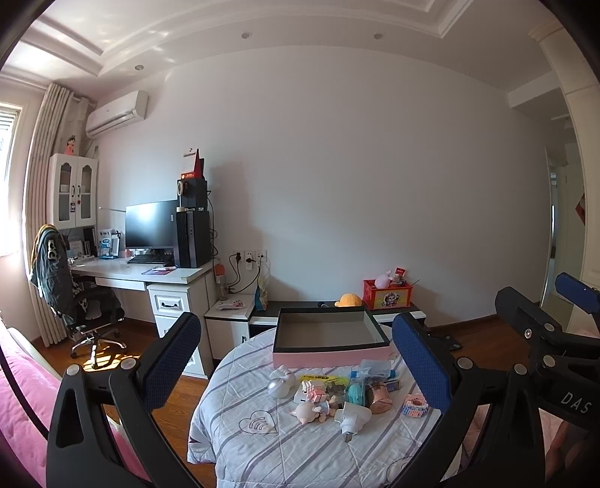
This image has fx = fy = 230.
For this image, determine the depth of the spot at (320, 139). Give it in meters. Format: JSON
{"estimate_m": 1.592}
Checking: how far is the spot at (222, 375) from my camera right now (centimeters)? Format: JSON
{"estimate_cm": 44.6}
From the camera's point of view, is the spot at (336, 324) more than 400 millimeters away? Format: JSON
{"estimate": true}
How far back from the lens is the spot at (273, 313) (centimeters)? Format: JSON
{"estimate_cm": 151.9}
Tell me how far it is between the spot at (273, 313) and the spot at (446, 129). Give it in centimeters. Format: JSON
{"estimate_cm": 212.0}
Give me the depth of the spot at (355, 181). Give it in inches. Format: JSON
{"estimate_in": 63.8}
